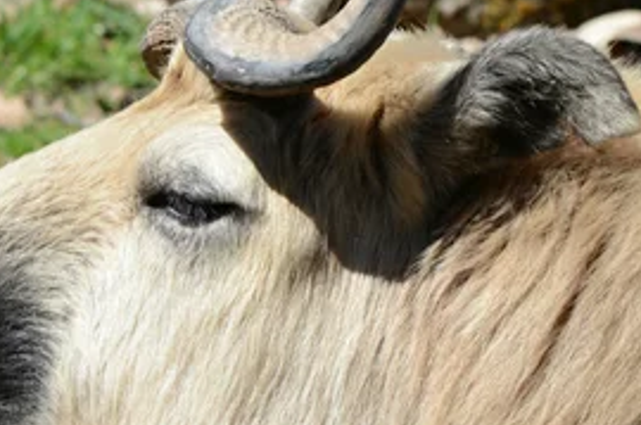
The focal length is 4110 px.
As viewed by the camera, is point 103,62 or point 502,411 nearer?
point 502,411

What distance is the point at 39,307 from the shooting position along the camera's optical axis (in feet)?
23.0

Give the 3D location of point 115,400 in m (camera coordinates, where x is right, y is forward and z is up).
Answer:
(-0.35, 6.91, -0.32)

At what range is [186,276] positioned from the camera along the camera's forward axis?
6.94m

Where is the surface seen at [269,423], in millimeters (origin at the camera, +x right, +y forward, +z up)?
(-86, 6882, -354)

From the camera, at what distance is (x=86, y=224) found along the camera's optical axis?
7.07 m

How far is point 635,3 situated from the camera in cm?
1472

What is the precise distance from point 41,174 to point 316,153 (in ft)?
1.80

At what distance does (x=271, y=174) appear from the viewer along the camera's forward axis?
22.9 ft

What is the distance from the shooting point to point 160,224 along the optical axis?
23.0ft

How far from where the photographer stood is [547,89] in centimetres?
664

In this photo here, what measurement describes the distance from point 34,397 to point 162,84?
2.58ft

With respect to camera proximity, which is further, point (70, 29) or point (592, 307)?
point (70, 29)

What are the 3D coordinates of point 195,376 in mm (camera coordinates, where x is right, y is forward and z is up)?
(-209, 6872, -274)

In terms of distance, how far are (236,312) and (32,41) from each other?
8226 mm

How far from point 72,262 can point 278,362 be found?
42 centimetres

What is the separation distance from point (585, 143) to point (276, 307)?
588 mm

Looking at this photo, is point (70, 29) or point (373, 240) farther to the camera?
point (70, 29)

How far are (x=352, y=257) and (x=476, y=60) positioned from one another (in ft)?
1.56

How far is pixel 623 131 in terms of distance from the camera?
6674mm

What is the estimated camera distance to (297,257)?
22.8 feet
